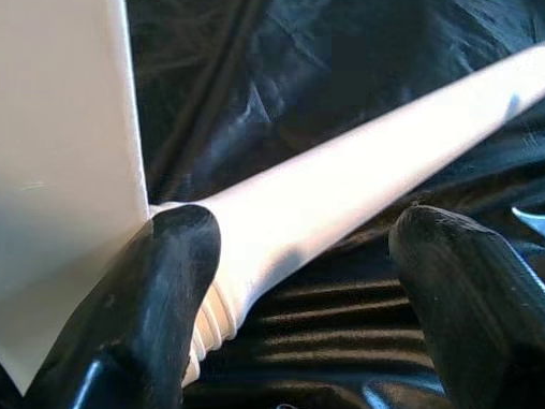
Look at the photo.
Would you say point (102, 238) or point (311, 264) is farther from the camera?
Comparing how far point (102, 238) and point (311, 264) are from the camera, the farther is point (311, 264).
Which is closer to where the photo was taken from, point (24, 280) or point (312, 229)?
In this photo, of point (24, 280) and point (312, 229), the one closer to the camera is point (24, 280).
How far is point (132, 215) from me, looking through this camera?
The distance from the camera to point (132, 215) comes out to 8.2 cm.
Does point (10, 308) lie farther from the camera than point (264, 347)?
nope
